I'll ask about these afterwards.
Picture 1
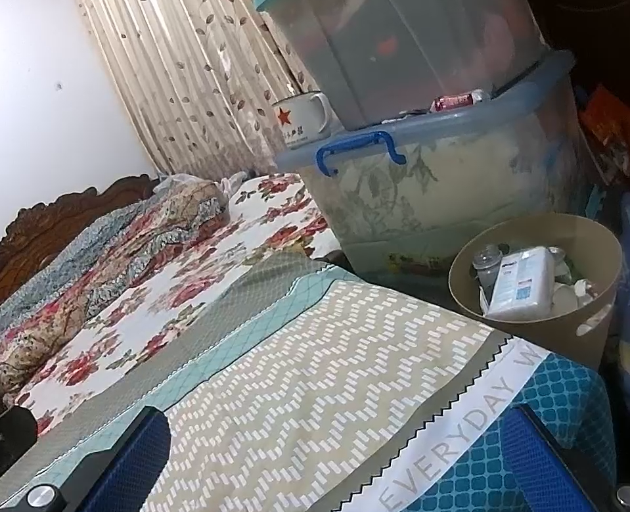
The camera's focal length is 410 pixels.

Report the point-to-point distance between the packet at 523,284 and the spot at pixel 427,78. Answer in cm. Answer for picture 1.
Estimated: 33.5 centimetres.
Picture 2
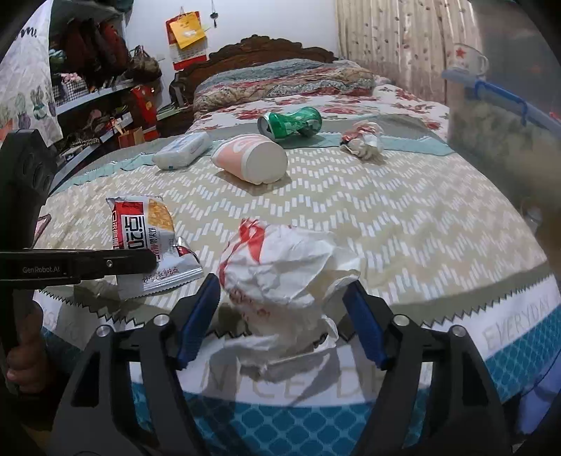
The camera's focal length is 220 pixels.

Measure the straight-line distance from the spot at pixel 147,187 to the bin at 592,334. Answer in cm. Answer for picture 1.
Roughly 263.2 centimetres in a straight line.
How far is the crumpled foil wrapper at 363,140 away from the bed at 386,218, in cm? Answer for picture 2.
Around 14.2 centimetres, point to point.
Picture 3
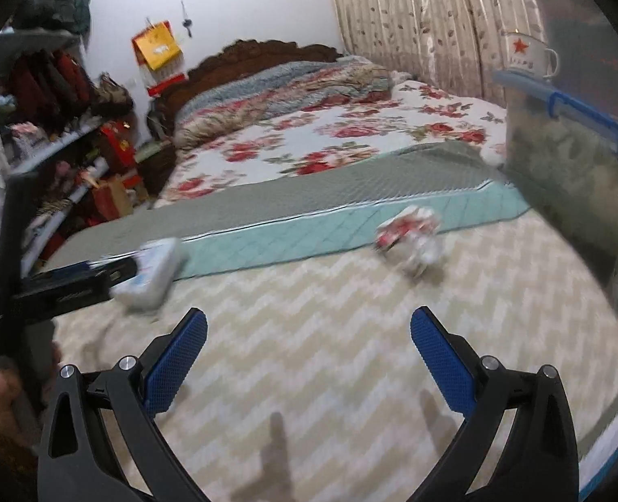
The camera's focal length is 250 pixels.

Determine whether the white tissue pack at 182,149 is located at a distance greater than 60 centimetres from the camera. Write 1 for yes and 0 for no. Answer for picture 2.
0
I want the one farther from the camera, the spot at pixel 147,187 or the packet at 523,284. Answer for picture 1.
I'd go with the spot at pixel 147,187.
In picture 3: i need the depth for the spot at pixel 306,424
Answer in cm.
14.1 centimetres.
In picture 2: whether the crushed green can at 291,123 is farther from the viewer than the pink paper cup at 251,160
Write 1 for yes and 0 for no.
1
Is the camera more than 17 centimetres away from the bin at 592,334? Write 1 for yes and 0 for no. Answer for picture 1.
1
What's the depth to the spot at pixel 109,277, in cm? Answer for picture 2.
15.5 centimetres.
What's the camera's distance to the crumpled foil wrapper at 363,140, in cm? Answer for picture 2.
That's 27.2 centimetres.
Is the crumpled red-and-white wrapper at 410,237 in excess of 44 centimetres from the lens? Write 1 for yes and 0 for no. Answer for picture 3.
0
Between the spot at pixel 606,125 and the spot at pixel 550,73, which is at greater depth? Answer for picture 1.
The spot at pixel 606,125 is further away.
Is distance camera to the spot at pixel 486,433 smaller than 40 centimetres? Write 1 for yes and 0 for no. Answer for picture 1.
1
